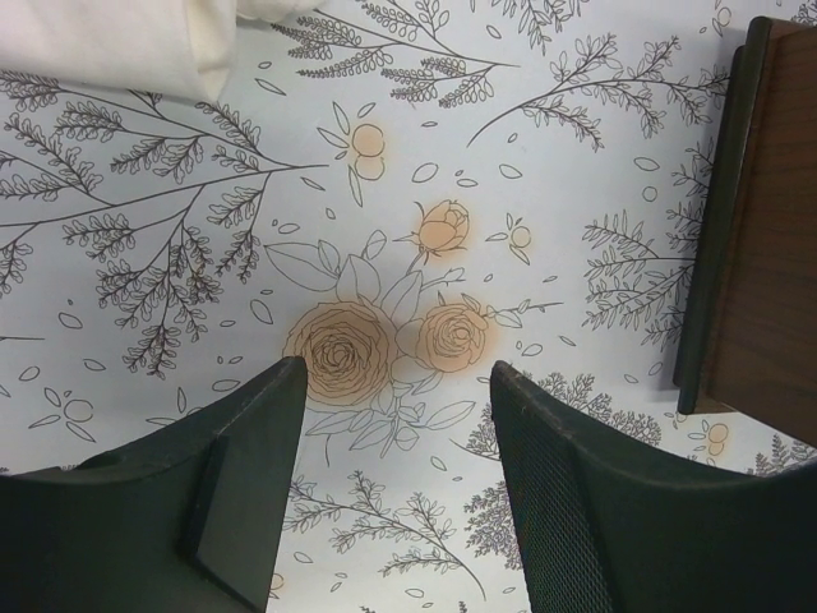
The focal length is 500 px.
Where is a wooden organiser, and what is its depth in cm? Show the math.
Position in the image: (747, 351)
Edges: (745, 42), (745, 413)
Size in pixels = 413 - 42 = 371 px
True size ≈ 13.2 cm
Distance = focal length · true size / size in pixels = 500 · 13.2 / 371 = 17.8 cm
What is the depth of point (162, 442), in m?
0.084
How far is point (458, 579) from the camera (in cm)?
21.0
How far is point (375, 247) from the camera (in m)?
0.169
